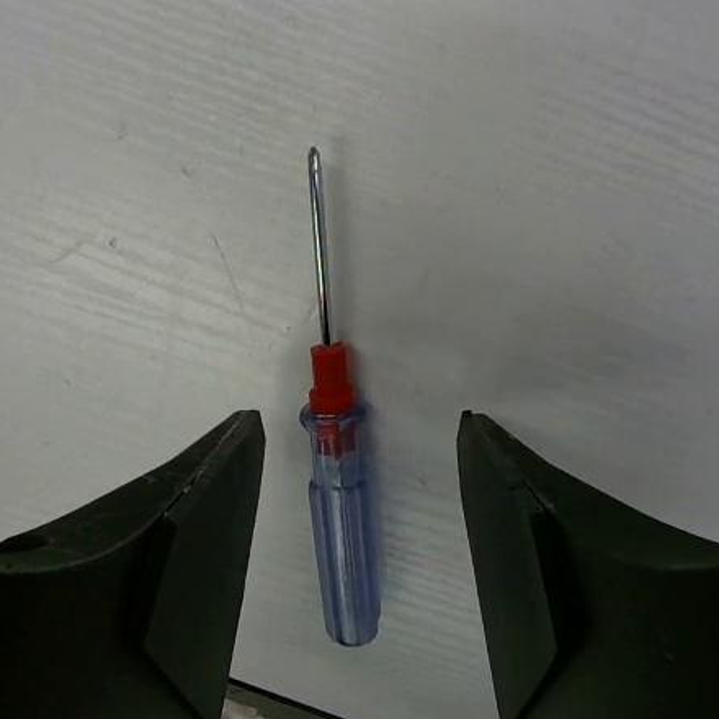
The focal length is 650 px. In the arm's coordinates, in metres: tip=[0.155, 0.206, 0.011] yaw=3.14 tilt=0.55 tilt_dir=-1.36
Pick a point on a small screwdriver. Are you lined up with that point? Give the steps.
Small screwdriver: at (332, 417)
Spot straight below the gripper: (362, 411)
Gap right in the image ≈ -0.007 m
Gap up in the image ≈ -0.001 m
Image right, in the arm's axes = (cos(yaw), sin(yaw)) = (cos(3.14), sin(3.14)) = (-1.000, 0.002)
Image up, in the arm's axes = (-sin(yaw), cos(yaw)) = (-0.002, -1.000)
Move = gap right · image right + gap up · image up = -0.007 · (-1.000, 0.002) + (-0.001) · (-0.002, -1.000) = (0.007, 0.001) m
Goal = tip + move = (0.155, 0.206) + (0.007, 0.001) = (0.162, 0.207) m
Distance to move = √(0.007² + 0.001²) = 0.007 m
Lined up (within 0.02 m)? 0.007 < 0.02, so yes
